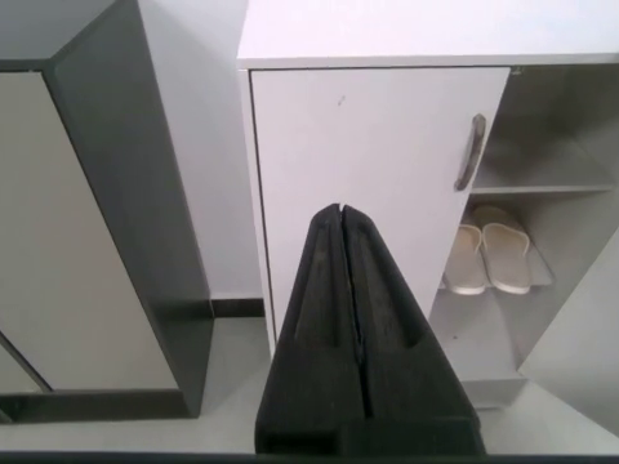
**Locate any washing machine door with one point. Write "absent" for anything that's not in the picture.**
absent

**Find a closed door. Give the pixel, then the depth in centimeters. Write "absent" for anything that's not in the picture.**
(373, 154), 51 cm

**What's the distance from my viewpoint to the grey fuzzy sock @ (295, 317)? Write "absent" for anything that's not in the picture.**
absent

